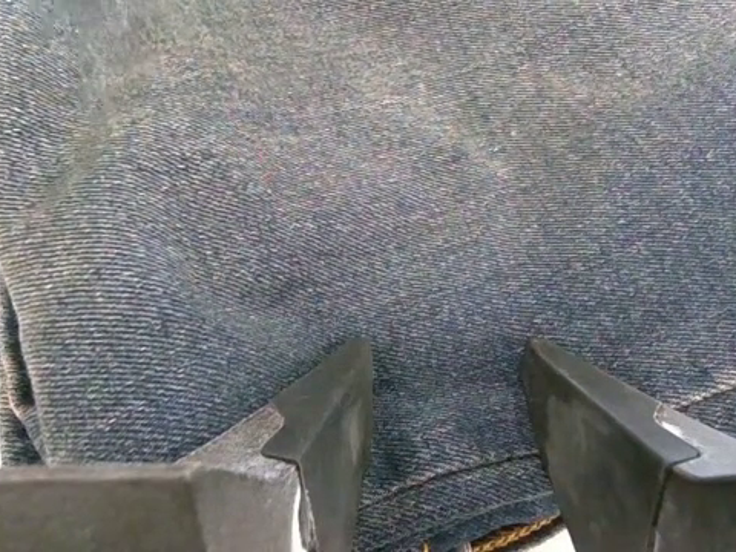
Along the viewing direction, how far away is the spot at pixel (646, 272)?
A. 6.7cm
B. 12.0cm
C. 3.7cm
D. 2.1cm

B

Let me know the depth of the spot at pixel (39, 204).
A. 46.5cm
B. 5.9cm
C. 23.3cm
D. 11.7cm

D

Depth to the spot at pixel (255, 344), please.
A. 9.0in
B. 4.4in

B

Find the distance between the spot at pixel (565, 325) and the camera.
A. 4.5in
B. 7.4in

A

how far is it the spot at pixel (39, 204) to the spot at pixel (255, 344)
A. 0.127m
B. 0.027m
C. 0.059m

C

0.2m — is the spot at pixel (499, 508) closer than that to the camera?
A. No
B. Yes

B

